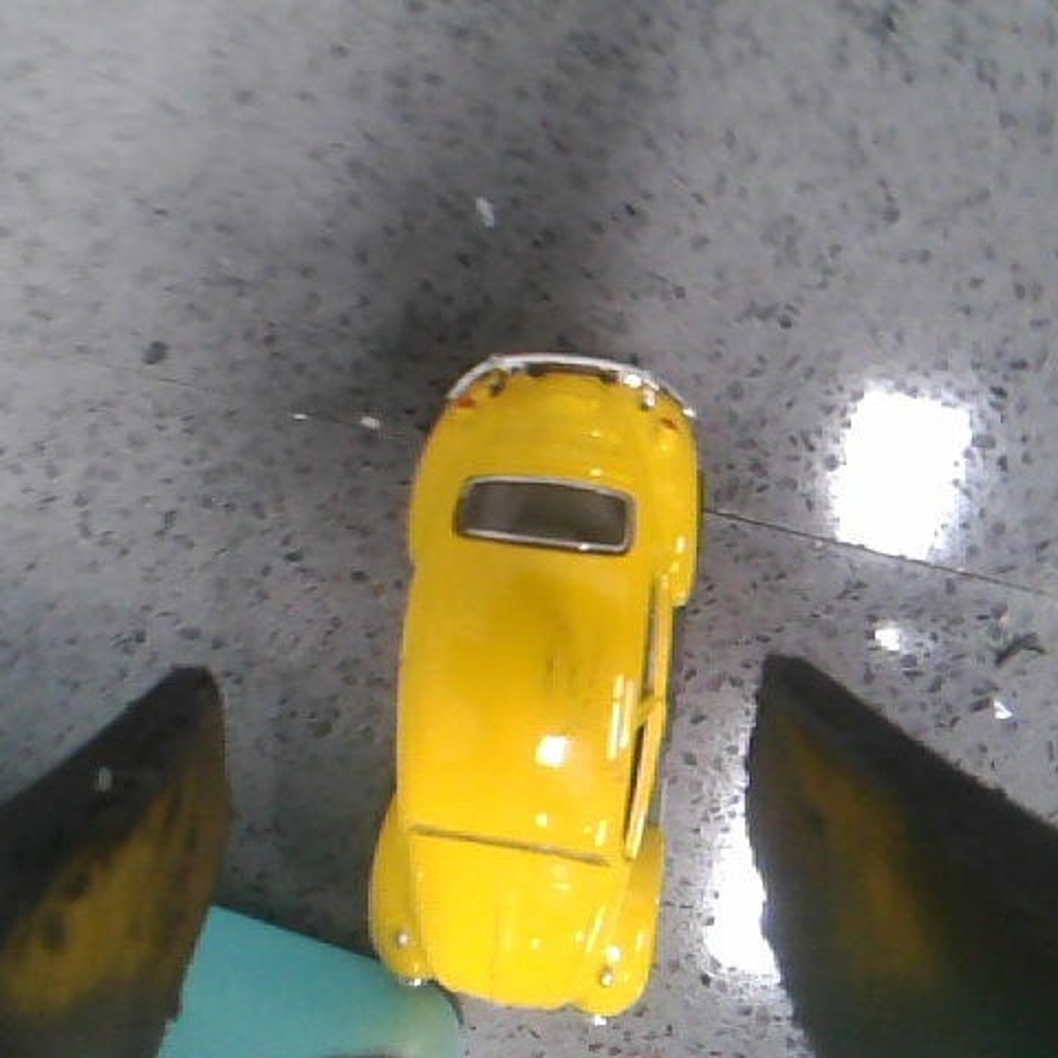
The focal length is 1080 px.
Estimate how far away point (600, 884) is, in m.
0.16
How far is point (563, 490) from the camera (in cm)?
16.0
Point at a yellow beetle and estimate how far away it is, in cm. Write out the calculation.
Pixel: (556, 494)
Edge pixels: (503, 1002), (573, 357)
Size in pixels = sqrt((573 - 503)^2 + (1002 - 357)^2) = 649 px
Physical size: about 9.9 cm
Depth = focal length * physical size / size in pixels = 1080 * 9.9 / 649 = 16.5 cm
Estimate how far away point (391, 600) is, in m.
0.20
